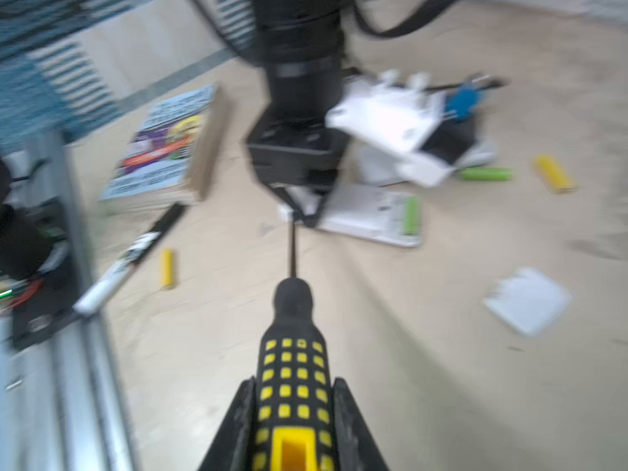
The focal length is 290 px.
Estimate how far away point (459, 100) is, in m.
0.17
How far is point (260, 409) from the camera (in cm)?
7.3
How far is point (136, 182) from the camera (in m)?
0.36
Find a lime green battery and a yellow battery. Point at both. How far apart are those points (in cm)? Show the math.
Lime green battery: at (469, 174), depth ≈ 28.4 cm
Yellow battery: at (553, 174), depth ≈ 26.9 cm
Difference across the image ≈ 7.0 cm
Depth difference = 28.4 − 26.9 = 1.5 cm
Distance = √(difference across the image² + depth difference²) = √(7.0² + 1.5²) = 7.2 cm
